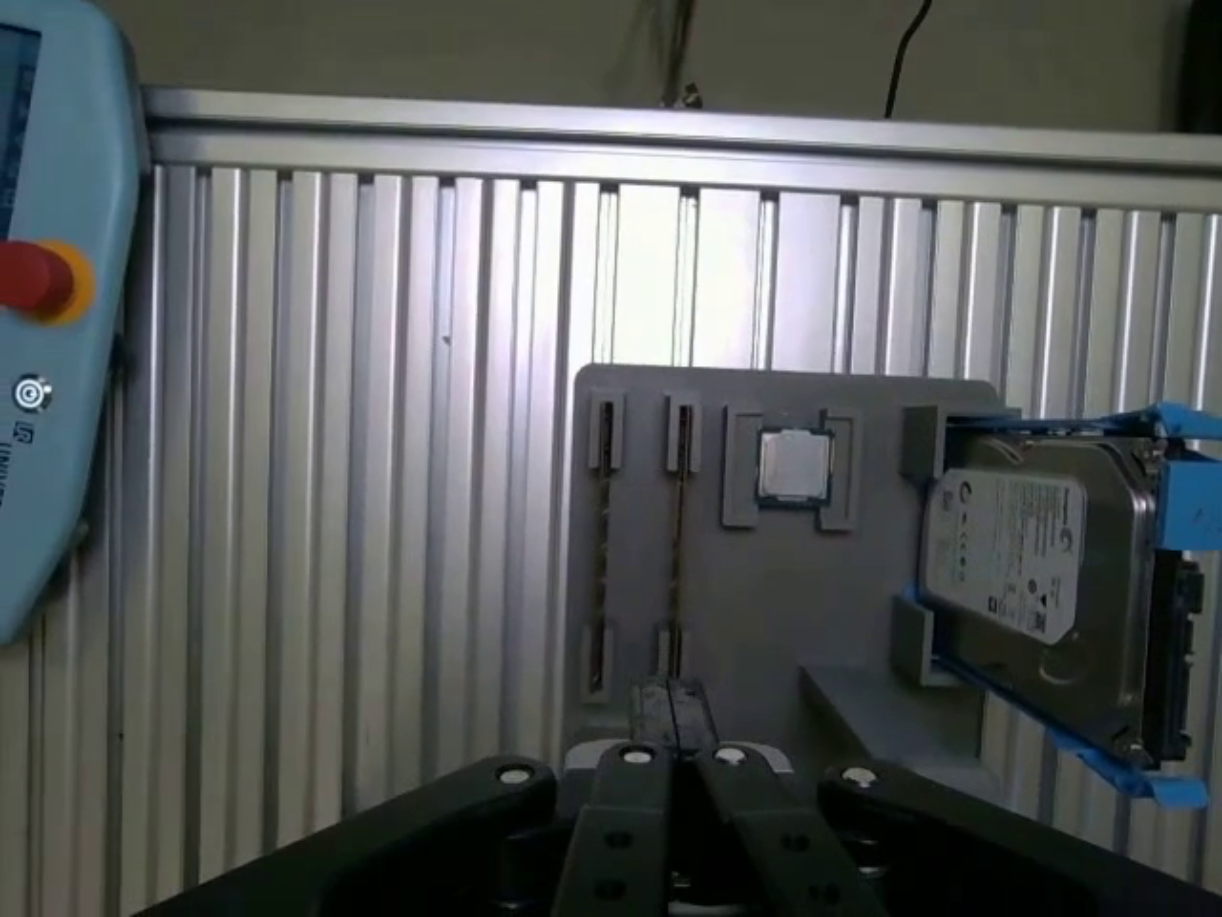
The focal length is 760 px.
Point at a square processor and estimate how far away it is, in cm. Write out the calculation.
Pixel: (795, 465)
Opposite edges: (758, 463), (829, 468)
Apparent span = sqrt((829 - 758)**2 + (468 - 463)**2) = 71 px
Real span ~ 3.3 cm
Depth = focal length * real span / apparent span = 760 * 3.3 / 71 = 35.3 cm
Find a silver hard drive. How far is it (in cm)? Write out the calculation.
Pixel: (1032, 556)
Opposite edges: (1047, 718), (1071, 436)
Apparent span = sqrt((1071 - 1047)**2 + (718 - 436)**2) = 283 px
Real span ~ 9.9 cm
Depth = focal length * real span / apparent span = 760 * 9.9 / 283 = 26.6 cm
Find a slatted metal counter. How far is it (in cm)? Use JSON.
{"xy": [344, 480], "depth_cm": 37.1}
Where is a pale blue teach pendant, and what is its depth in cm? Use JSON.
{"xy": [48, 287], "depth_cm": 31.3}
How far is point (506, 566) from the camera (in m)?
0.375
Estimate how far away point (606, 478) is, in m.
0.362
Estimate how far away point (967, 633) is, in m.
0.318
